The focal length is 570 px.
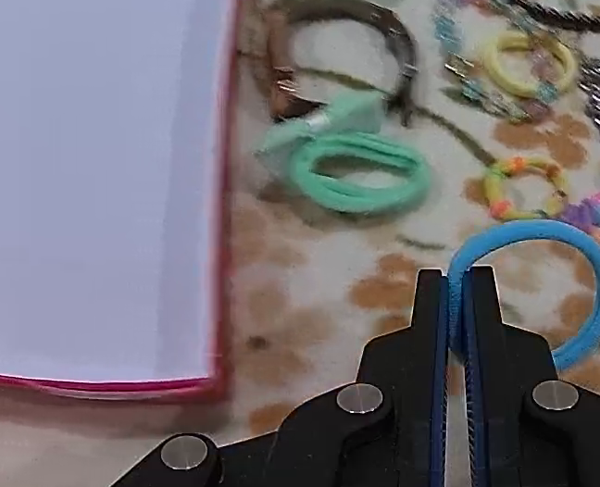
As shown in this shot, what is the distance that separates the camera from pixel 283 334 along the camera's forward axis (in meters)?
0.161

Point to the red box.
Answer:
[220,81]

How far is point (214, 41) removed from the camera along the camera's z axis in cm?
21.1

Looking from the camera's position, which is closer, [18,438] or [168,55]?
[18,438]

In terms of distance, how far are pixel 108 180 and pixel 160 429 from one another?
0.270ft

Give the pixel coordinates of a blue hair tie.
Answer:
[540, 273]

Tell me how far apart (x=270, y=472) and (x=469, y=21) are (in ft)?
0.672

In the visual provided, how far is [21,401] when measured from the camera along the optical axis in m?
0.149

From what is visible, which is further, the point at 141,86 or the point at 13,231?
the point at 141,86

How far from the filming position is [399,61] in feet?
0.683

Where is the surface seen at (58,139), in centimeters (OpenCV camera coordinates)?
(-8.8, -3.2, 18.9)

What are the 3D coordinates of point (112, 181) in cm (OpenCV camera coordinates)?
(-6.4, -1.8, 18.4)

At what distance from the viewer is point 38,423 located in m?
0.148

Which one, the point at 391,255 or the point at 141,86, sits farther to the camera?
the point at 141,86

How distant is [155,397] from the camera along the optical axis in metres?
0.145

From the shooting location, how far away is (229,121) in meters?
0.189

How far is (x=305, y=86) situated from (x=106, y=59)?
0.261ft

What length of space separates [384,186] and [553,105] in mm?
81

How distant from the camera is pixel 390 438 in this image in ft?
0.259
